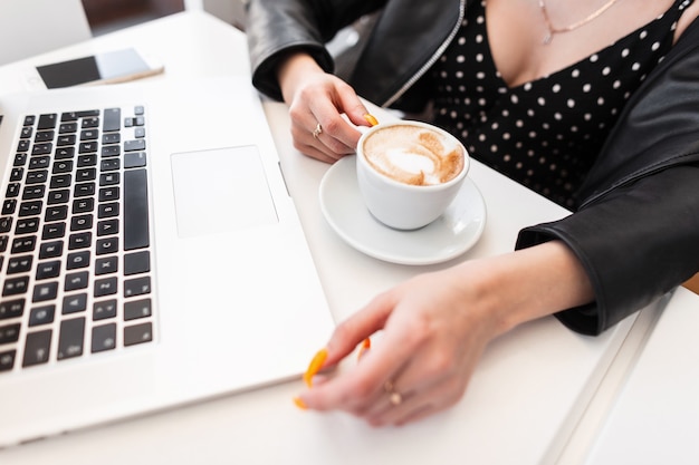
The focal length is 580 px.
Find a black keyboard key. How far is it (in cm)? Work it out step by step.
Pixel: (135, 210)
Edge pixels: (135, 170), (136, 248)
Apparent span = √((136 − 135)² + (248 − 170)²) = 78 px
Real span ≈ 7.0 cm
Distance from the camera = focal length × real span ÷ apparent span = 580 × 7.0 ÷ 78 = 52.1 cm
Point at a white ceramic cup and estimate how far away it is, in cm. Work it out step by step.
Pixel: (409, 172)
Edge pixels: (360, 189), (467, 154)
Apparent span = √((467 − 360)² + (189 − 154)²) = 113 px
Real span ≈ 10.1 cm
Distance from the camera = focal length × real span ÷ apparent span = 580 × 10.1 ÷ 113 = 51.8 cm
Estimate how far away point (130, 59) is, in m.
0.741
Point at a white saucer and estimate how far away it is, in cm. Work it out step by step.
Pixel: (398, 241)
Edge pixels: (321, 205), (478, 238)
Apparent span = √((478 − 321)² + (238 − 205)²) = 160 px
Real span ≈ 15.1 cm
Distance from the camera = focal length × real span ÷ apparent span = 580 × 15.1 ÷ 160 = 54.7 cm
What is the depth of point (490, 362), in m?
0.458
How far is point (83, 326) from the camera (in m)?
0.425
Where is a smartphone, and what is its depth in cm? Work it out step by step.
Pixel: (99, 69)
Edge pixels: (39, 76), (160, 63)
Apparent span = √((160 − 39)² + (76 − 63)²) = 122 px
Real span ≈ 15.1 cm
Distance from the camera = focal length × real span ÷ apparent span = 580 × 15.1 ÷ 122 = 71.8 cm
